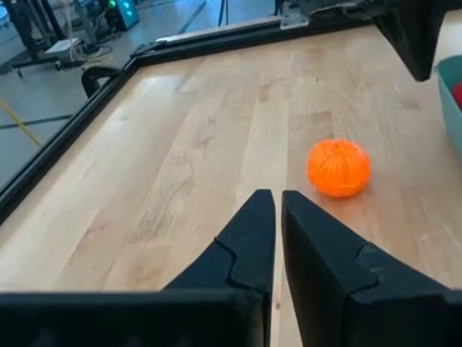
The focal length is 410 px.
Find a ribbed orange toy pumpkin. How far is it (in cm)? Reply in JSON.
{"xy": [337, 161], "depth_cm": 32.4}
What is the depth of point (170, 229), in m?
0.362
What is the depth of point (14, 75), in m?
4.346
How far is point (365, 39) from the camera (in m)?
0.642
